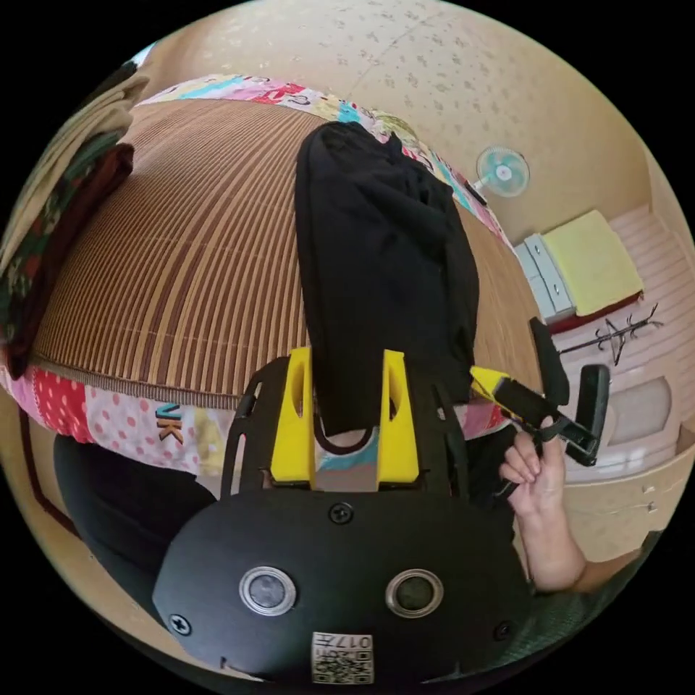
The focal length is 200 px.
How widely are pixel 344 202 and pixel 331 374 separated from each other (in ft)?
0.83

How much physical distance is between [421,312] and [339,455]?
0.21 metres

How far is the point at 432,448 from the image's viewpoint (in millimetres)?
69

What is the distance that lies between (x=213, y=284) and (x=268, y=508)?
193mm

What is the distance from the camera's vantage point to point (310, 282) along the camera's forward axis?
0.20 meters

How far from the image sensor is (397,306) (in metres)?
0.25

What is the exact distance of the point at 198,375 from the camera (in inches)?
5.43

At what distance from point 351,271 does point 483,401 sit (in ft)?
1.01

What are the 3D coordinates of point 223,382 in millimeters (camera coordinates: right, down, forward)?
(-105, 22, 147)

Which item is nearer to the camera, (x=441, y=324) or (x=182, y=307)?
(x=182, y=307)

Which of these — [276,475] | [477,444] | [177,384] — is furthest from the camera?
[477,444]

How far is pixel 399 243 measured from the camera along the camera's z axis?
0.29 metres

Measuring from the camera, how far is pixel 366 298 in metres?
0.23

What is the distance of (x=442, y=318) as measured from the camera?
286mm

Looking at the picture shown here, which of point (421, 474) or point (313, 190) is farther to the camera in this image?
point (313, 190)

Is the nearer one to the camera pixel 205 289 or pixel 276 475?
pixel 276 475

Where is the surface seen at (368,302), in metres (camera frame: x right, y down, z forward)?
(0.020, -0.060, 0.229)

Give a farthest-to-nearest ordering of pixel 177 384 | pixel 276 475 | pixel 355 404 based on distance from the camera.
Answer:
pixel 355 404, pixel 177 384, pixel 276 475

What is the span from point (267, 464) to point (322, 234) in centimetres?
24.8

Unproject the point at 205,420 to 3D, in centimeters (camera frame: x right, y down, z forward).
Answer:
(-12.1, 5.4, 13.7)

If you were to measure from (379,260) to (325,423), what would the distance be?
21.1 cm

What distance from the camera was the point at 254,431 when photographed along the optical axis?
7.4 cm

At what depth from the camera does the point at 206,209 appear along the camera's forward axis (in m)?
0.17
